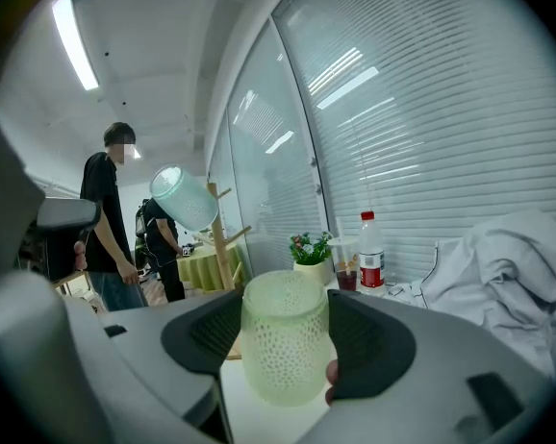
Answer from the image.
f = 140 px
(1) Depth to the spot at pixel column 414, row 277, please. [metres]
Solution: I'd say 0.31m.
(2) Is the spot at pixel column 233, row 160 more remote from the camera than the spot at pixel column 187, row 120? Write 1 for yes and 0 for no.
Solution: 0
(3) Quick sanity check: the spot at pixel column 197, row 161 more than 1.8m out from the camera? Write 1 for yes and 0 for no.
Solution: 1
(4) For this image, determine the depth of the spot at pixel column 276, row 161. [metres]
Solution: Around 0.76m.
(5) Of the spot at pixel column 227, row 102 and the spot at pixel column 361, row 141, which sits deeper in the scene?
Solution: The spot at pixel column 227, row 102.
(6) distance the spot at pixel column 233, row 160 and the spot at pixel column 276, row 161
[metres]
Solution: Around 0.87m.
